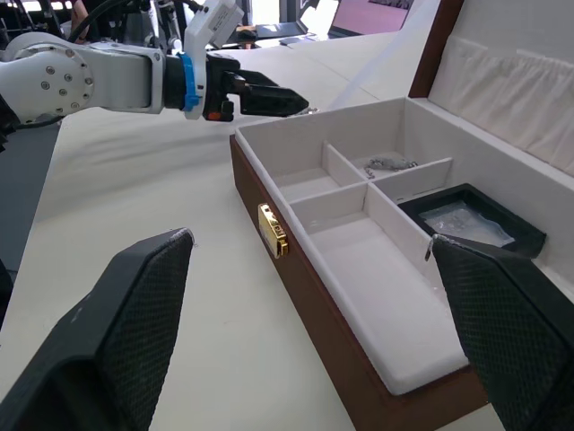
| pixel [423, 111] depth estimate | 11.7 in. |
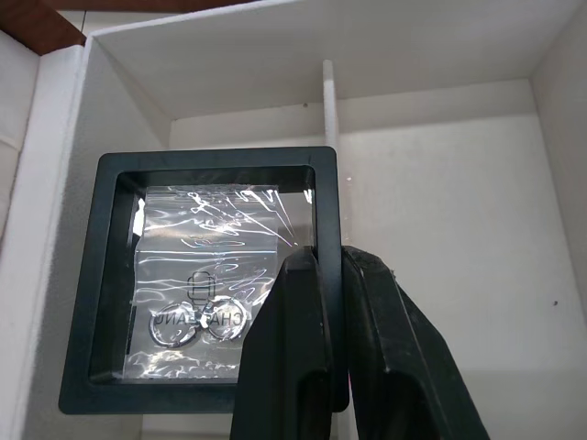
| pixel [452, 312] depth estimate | 4.8 in. |
